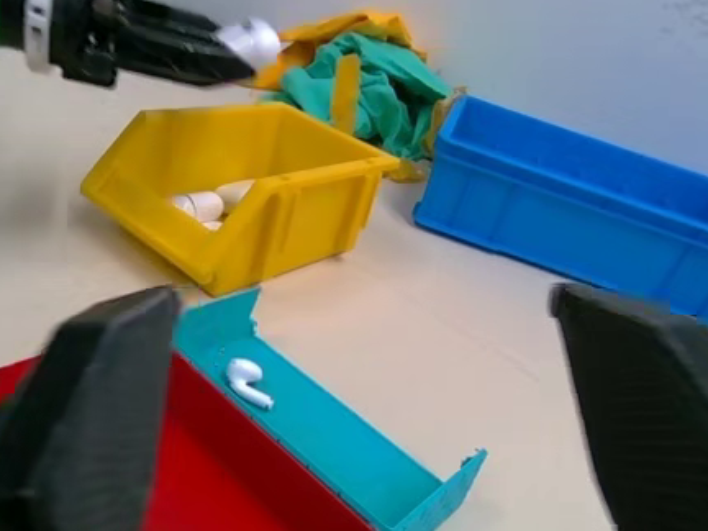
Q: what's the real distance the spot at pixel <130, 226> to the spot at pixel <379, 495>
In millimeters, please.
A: 229 mm
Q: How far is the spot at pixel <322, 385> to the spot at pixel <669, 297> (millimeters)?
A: 360 mm
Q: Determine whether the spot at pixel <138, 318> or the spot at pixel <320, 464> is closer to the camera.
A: the spot at pixel <138, 318>
